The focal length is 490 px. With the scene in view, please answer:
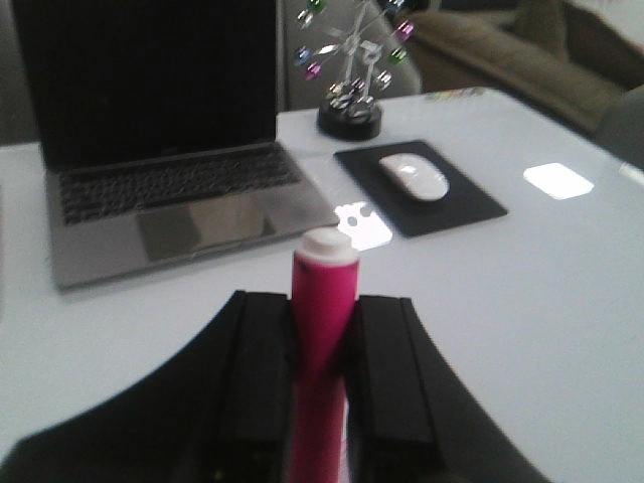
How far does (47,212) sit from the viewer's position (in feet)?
1.76

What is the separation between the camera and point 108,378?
1.296ft

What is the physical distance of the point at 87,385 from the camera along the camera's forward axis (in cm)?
38.8

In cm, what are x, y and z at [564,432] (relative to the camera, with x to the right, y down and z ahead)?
(19.2, 17.0, 39.6)

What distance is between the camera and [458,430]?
0.246 ft

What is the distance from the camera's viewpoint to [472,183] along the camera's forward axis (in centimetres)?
69.4

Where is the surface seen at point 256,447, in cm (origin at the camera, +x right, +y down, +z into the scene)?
(-1.0, 3.4, 7.4)

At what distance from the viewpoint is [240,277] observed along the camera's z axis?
50.2cm

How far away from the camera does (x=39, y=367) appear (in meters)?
0.40

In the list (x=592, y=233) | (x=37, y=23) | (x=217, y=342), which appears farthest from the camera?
(x=592, y=233)

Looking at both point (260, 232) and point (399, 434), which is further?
point (260, 232)

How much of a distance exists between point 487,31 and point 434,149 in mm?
927

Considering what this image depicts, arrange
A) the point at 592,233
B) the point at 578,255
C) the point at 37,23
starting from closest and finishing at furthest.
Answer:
the point at 37,23
the point at 578,255
the point at 592,233

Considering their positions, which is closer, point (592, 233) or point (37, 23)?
point (37, 23)

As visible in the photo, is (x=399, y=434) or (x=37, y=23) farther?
(x=37, y=23)

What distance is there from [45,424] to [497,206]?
0.55 meters

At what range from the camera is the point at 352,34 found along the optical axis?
718 mm

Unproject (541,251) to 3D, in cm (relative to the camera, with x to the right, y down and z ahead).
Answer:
(25.9, 3.8, 58.7)

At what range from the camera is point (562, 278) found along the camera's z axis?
0.55 m

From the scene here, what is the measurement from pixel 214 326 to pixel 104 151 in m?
0.59

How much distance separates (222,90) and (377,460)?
63.3 centimetres

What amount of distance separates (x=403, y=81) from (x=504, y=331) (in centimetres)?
60.6
